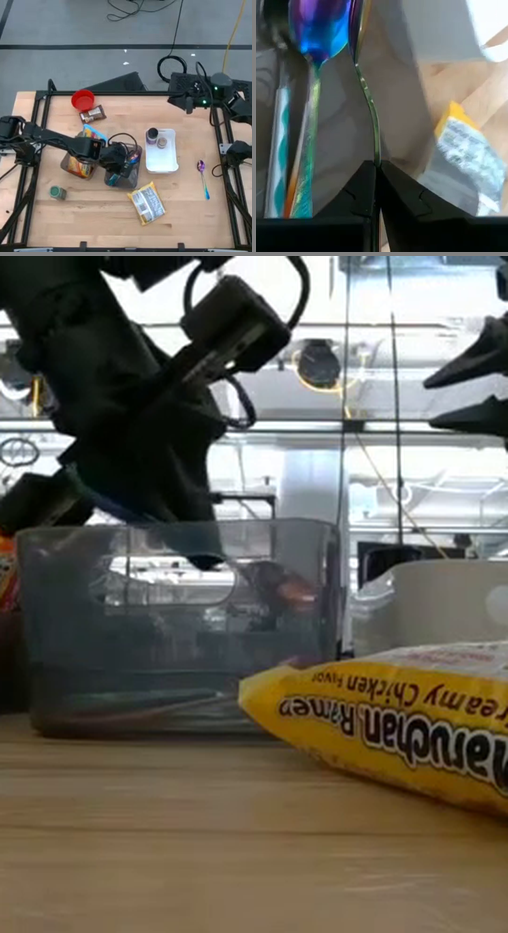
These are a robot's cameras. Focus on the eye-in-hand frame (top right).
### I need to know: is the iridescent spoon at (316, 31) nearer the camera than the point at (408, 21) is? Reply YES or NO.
YES

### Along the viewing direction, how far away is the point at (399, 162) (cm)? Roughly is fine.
21 cm

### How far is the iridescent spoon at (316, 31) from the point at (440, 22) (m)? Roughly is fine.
0.08 m

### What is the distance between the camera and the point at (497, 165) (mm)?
258 mm

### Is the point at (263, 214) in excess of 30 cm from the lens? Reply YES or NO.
NO

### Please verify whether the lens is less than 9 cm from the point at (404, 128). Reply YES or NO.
NO

